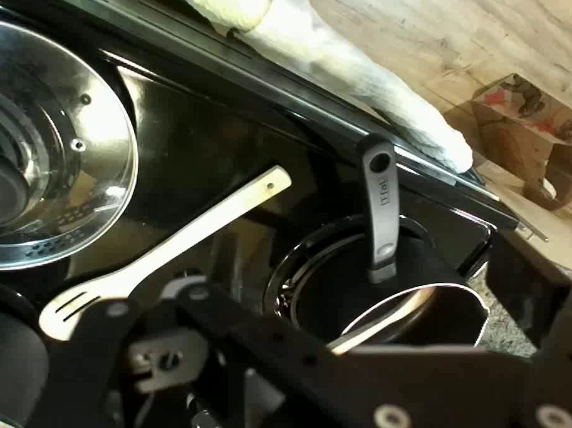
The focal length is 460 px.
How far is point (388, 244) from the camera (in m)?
0.41
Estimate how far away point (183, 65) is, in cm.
37.5
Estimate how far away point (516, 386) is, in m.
0.09
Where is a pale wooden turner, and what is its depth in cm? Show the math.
Position in the image: (177, 243)
Opposite edges: (43, 331), (280, 167)
Size in the image = sqrt((280 - 43)^2 + (331 - 167)^2) = 288 px
Real size ≈ 29.6 cm
Distance = focal length * real size / size in the image = 460 * 29.6 / 288 = 47.3 cm
